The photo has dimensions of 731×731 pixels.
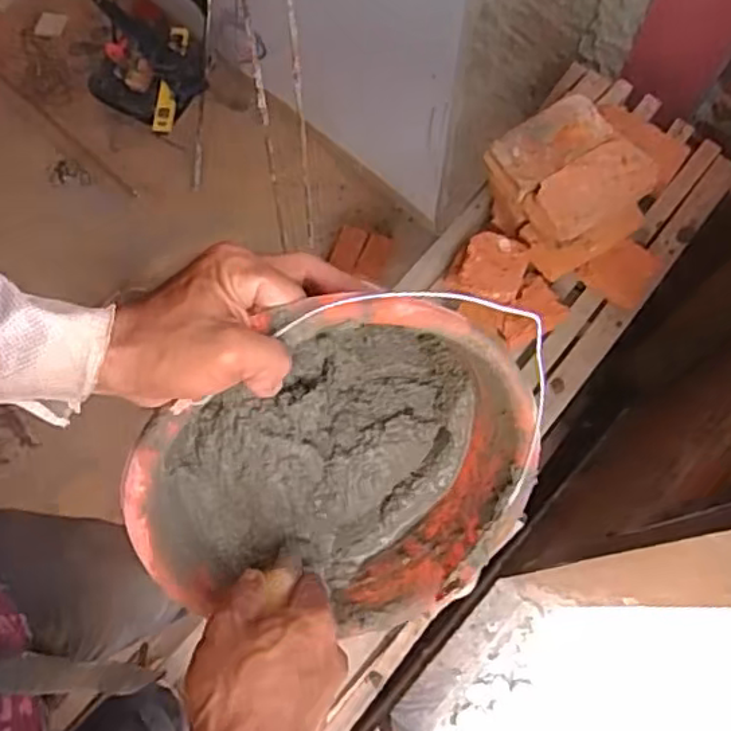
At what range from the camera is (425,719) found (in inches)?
96.21

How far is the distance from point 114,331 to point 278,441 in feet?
0.53

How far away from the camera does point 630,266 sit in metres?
1.43

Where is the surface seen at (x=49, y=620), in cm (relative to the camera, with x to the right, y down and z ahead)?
(-22.8, 18.4, 54.3)

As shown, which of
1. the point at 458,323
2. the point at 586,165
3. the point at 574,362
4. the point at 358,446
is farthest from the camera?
the point at 574,362

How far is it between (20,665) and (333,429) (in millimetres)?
236

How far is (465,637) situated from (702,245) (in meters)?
1.41

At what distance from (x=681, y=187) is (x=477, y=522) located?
1.27 metres

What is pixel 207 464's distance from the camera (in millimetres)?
503

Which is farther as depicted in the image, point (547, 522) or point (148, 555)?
point (547, 522)

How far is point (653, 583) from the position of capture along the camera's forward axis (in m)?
1.23

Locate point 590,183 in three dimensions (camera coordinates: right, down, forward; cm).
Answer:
(37.9, -30.7, 126.8)

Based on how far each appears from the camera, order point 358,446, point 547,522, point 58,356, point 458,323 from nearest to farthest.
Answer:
point 58,356 → point 458,323 → point 358,446 → point 547,522

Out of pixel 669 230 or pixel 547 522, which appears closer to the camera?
pixel 669 230

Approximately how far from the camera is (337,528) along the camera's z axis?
0.53 m

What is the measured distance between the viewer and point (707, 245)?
79.20 inches

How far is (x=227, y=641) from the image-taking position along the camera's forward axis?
397 millimetres

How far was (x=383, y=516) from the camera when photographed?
534 millimetres

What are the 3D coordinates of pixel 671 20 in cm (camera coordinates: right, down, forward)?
(66.3, -74.7, 163.2)

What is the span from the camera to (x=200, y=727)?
0.36 m

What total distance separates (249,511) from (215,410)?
0.07 m

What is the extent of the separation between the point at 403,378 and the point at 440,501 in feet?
0.29

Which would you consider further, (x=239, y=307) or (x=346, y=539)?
(x=346, y=539)
